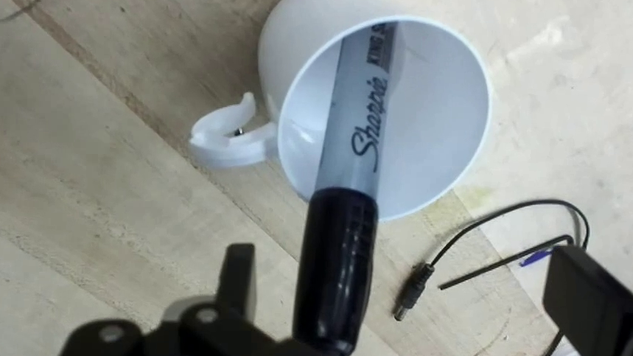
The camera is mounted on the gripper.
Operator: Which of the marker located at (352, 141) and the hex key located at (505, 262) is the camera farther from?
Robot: It would be the hex key.
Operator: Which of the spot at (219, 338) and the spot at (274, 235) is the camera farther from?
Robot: It would be the spot at (274, 235).
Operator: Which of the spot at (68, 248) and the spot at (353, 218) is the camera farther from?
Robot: It would be the spot at (68, 248).
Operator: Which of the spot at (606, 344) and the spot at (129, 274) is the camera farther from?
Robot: It would be the spot at (129, 274).
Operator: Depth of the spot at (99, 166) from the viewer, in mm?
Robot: Around 249 millimetres.
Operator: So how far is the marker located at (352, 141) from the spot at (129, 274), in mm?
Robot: Just about 163 millimetres.
